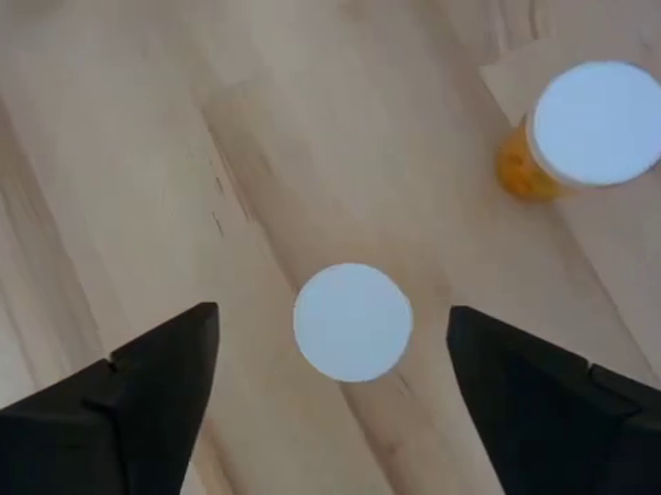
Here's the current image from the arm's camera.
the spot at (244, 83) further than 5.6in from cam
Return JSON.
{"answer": true}
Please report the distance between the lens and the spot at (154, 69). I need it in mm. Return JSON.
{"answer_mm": 264}
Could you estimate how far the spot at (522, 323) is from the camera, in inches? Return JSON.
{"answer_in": 9.2}
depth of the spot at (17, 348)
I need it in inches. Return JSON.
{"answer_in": 10.1}
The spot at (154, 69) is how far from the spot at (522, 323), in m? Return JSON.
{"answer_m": 0.254}
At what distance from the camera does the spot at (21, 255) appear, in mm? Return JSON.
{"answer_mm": 262}
